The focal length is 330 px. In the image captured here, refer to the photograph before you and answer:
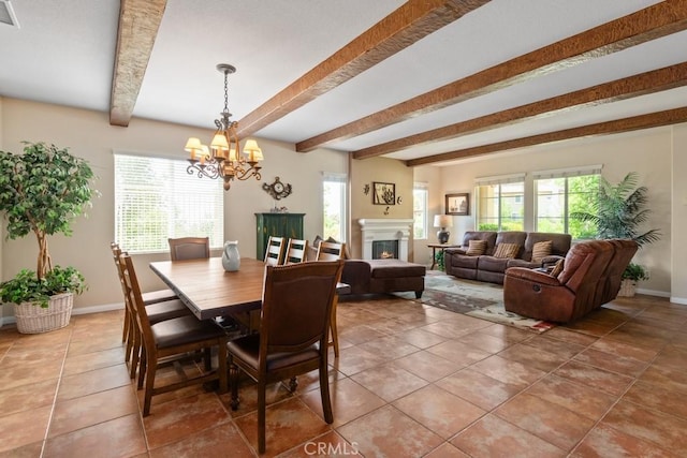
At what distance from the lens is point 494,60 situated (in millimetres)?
2898

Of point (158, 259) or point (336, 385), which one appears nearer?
point (336, 385)

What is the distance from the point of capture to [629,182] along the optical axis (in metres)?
5.60

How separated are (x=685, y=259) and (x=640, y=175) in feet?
5.19

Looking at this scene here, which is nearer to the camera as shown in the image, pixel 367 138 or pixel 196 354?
pixel 196 354

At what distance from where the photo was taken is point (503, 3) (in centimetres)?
211

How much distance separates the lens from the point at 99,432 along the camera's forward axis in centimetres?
187

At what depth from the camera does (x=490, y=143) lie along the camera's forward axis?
20.1 ft

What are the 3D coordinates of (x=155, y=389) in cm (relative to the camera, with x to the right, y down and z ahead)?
(-116, 99, 203)

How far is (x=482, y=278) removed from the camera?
6.32m

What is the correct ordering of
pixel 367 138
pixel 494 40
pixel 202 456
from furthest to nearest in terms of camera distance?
pixel 367 138 > pixel 494 40 > pixel 202 456

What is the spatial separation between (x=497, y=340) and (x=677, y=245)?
3.71 m

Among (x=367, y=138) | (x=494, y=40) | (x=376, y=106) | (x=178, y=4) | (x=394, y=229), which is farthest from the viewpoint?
(x=394, y=229)

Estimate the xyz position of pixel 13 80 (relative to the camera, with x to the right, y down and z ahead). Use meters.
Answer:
(-3.28, -1.47, 3.28)

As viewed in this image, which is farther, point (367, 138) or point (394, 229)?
point (394, 229)

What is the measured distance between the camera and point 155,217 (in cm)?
465

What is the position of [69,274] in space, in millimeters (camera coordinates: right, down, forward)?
(-3133, 515, 3771)

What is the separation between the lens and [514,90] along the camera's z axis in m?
3.60

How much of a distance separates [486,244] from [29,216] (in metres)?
7.16

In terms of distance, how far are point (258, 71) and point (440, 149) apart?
14.9 feet

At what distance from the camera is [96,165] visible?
4.24 meters

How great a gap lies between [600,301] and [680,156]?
8.19 feet

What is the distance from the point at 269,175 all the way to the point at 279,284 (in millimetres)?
4297
